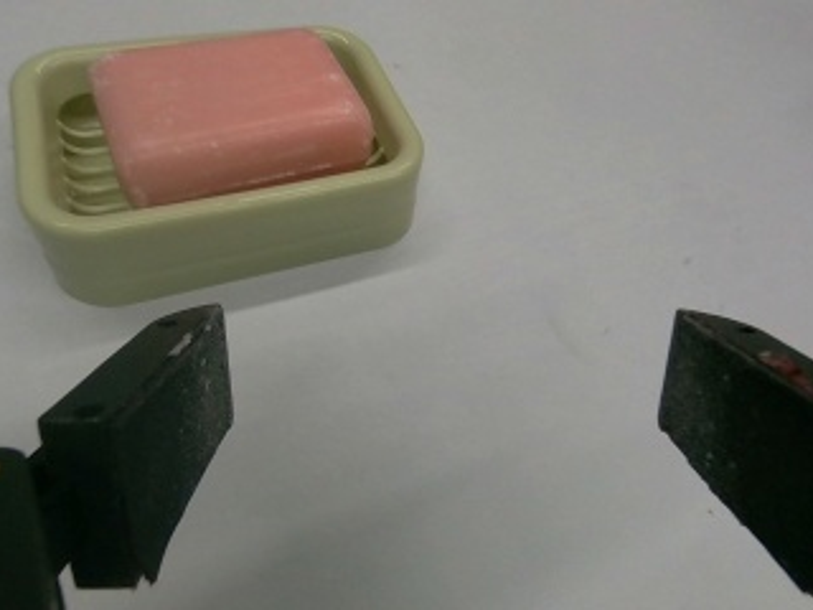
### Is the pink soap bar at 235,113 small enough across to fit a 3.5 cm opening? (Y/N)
N

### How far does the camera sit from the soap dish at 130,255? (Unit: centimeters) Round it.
16

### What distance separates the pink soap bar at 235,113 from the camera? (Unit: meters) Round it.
0.16

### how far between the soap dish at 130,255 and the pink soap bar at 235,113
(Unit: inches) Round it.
2

